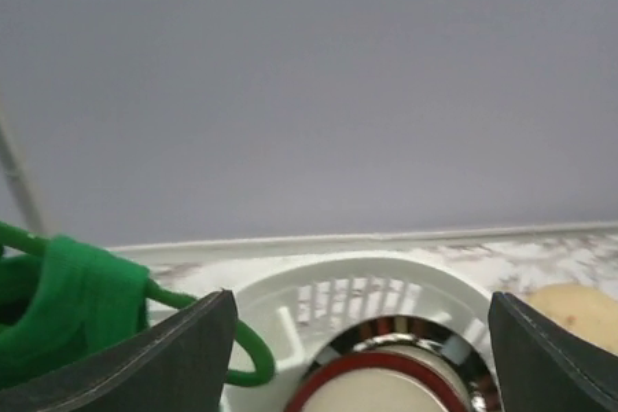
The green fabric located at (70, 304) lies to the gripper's left.
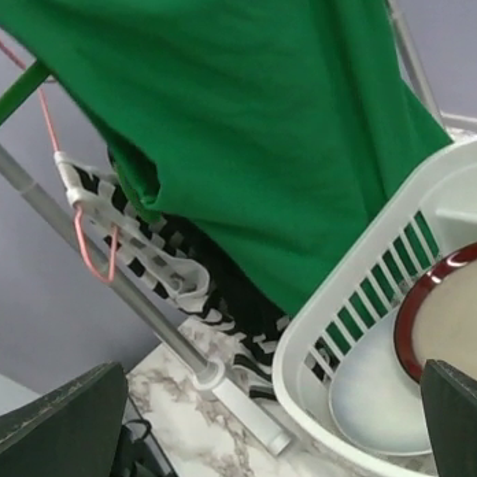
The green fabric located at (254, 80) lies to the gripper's left.
